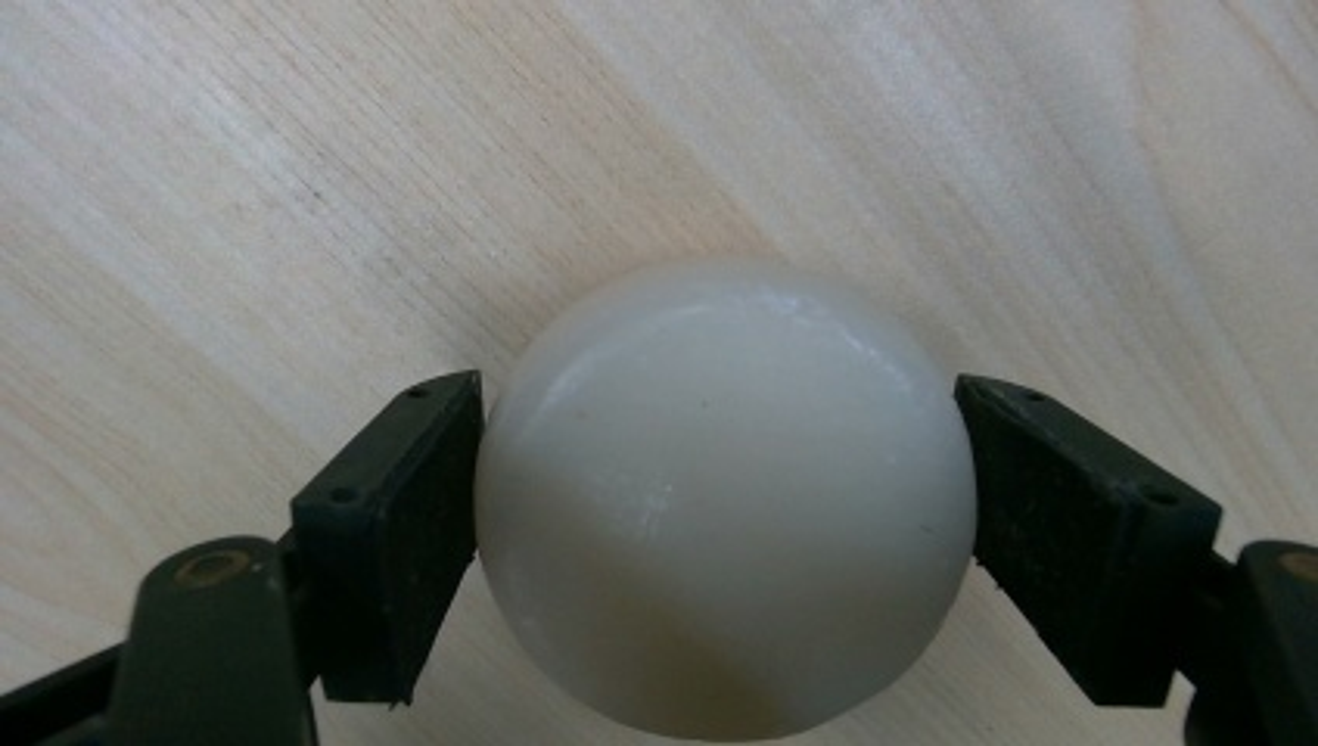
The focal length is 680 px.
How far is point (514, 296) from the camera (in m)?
0.114
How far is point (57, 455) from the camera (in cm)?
12.1
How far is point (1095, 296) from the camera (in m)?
0.115
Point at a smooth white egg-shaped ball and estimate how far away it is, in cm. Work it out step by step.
Position in the image: (725, 474)
Edge pixels: (477, 498), (974, 498)
Size in pixels = 974 - 477 = 497 px
True size: about 5.7 cm
Distance = focal length * true size / size in pixels = 680 * 5.7 / 497 = 7.8 cm
